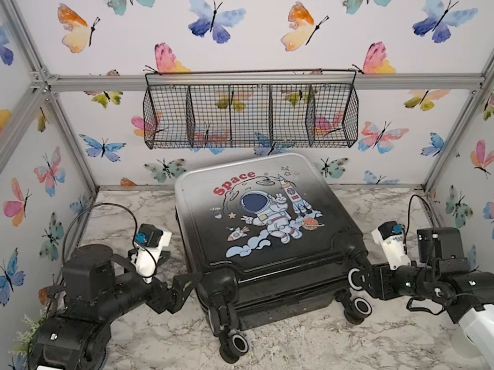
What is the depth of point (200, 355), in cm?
86.6
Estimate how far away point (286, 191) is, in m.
0.89
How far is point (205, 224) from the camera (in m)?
0.81
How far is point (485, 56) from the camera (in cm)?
91.2
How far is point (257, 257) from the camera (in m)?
0.76
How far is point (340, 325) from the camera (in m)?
0.92
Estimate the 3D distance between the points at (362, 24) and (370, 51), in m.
0.08
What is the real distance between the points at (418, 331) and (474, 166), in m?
0.51
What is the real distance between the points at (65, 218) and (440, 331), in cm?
109.2
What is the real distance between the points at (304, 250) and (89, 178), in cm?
82.4
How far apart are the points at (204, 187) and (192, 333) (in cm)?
37.6
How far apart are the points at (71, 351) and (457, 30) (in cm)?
106.6
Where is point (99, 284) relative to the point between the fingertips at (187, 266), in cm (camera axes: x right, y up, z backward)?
-9.8, -0.2, 17.6
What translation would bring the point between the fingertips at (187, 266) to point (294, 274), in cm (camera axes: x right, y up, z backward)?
21.7, -2.6, -7.8
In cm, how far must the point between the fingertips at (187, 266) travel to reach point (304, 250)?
25.7
